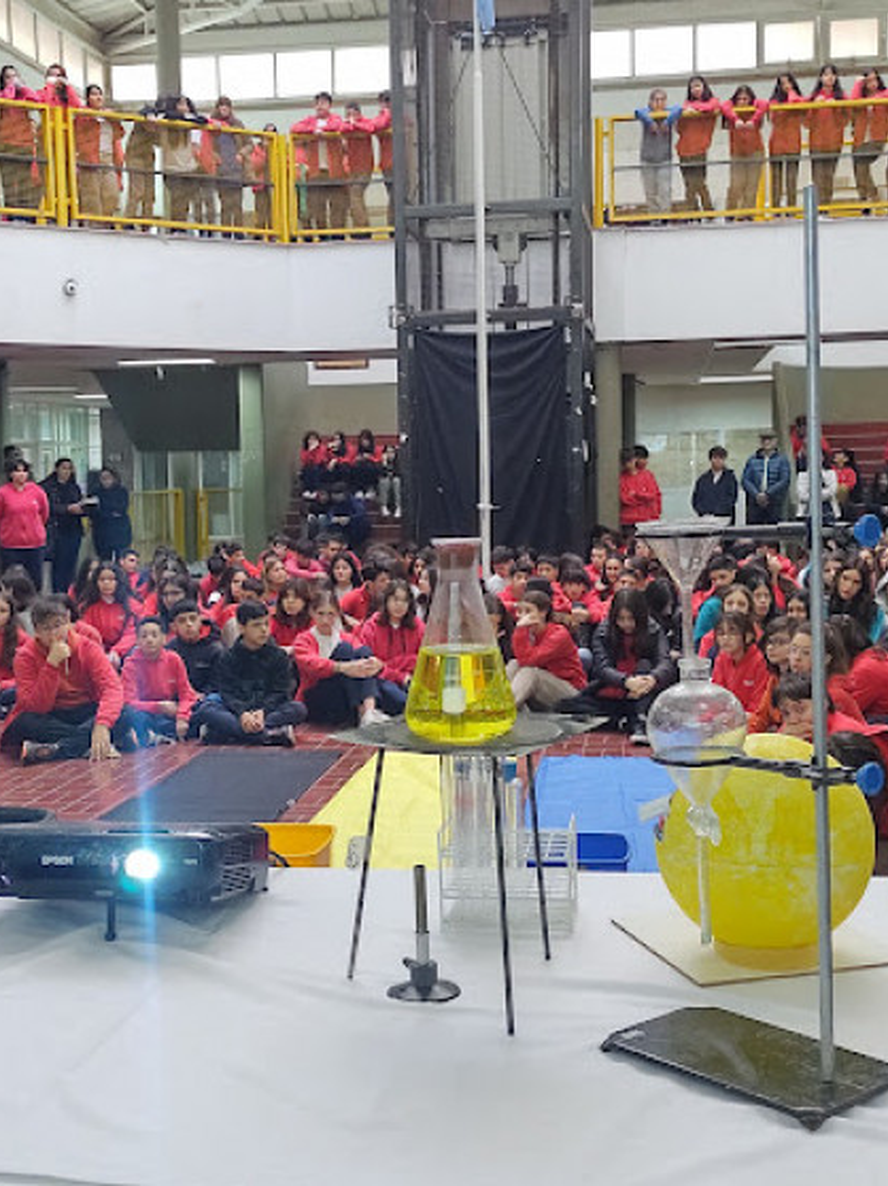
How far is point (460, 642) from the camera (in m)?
2.152
